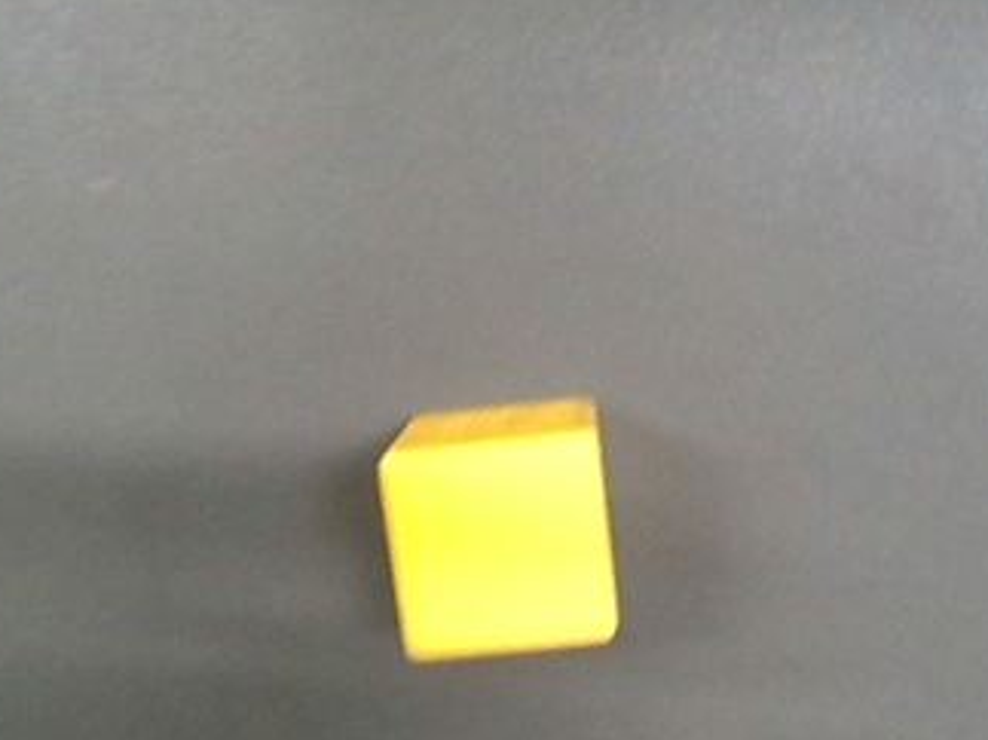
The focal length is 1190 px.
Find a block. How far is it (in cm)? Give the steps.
Pixel: (497, 490)
Edges: (388, 542), (608, 519)
Apparent size = √((608 - 388)² + (542 - 519)²) = 221 px
Actual size ≈ 5.0 cm
Depth = focal length × actual size / apparent size = 1190 × 5.0 / 221 = 26.9 cm
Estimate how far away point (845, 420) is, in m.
0.312
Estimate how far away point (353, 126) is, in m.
0.305
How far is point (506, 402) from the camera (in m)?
0.315
